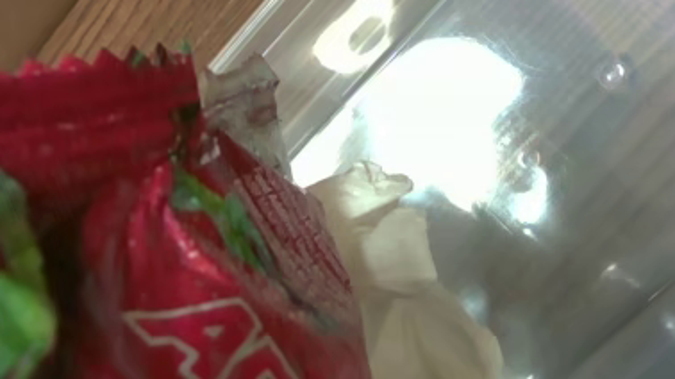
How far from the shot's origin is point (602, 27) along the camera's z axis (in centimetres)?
26.1

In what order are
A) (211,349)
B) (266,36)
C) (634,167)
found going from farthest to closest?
(634,167), (266,36), (211,349)

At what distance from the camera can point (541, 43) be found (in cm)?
26.9

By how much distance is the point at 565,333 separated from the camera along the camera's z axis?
0.851 ft

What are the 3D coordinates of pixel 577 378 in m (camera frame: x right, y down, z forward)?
(0.107, 0.084, 0.257)

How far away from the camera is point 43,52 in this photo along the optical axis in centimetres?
35.3

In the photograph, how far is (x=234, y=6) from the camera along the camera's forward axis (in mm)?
320

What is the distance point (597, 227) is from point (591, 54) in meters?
0.078

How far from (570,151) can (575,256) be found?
0.048 meters

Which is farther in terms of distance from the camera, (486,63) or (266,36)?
(486,63)

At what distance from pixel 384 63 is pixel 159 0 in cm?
14.2

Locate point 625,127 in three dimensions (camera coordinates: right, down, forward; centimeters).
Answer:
(12.7, -2.7, 25.6)

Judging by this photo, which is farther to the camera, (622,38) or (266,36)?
(622,38)

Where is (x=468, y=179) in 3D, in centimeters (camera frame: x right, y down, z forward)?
(6.2, -0.5, 27.5)

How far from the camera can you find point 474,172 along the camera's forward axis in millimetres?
274

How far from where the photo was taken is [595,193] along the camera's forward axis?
258 millimetres

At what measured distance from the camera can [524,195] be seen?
267 mm

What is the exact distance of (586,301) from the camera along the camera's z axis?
0.844ft

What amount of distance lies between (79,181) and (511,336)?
0.241 metres

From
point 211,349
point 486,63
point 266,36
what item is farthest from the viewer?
point 486,63

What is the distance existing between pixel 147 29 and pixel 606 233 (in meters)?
0.268

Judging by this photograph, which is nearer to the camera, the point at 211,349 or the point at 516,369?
the point at 211,349
